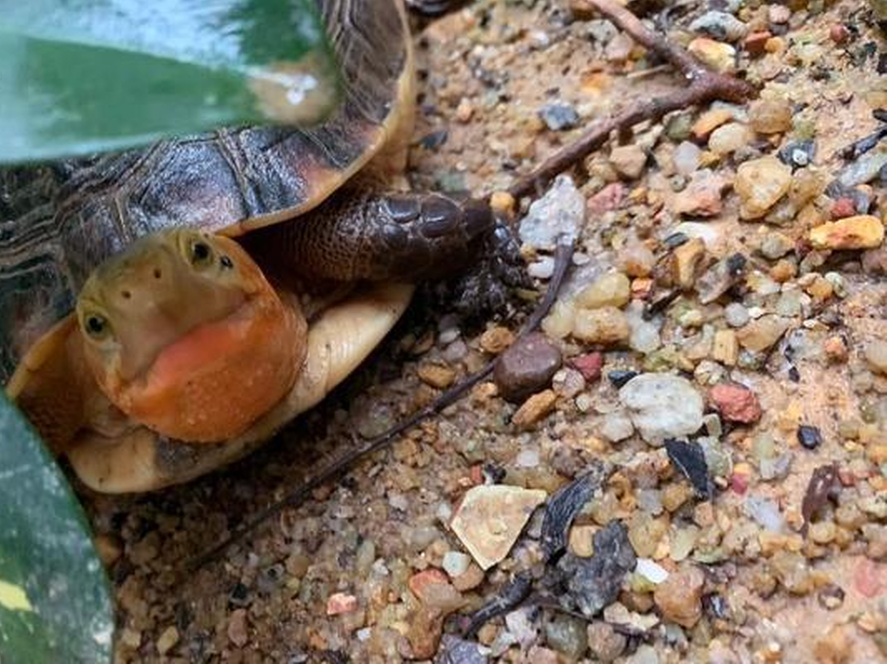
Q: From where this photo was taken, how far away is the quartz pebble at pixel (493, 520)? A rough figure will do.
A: 30 centimetres
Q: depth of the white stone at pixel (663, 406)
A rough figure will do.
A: 29 centimetres
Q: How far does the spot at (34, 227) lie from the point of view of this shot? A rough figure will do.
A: 33 centimetres
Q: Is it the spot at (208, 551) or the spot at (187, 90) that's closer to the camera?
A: the spot at (187, 90)
